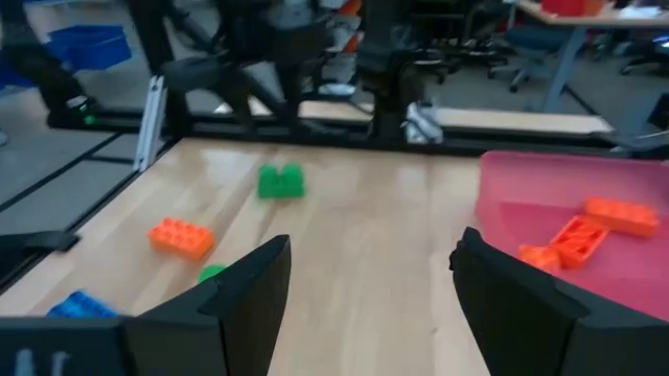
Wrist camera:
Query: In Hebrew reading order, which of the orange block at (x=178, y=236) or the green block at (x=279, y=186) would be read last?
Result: the orange block
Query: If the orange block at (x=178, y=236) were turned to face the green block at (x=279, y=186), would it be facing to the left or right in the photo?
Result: right
